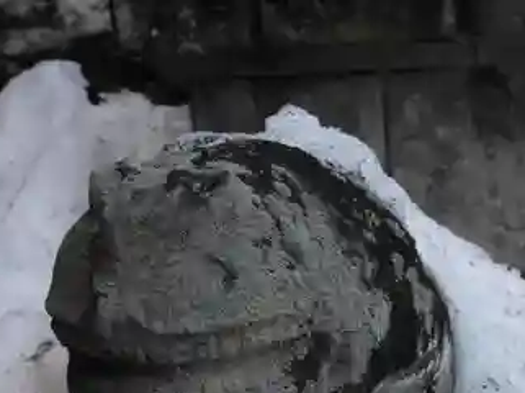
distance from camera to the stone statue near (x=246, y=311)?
7.0 ft.
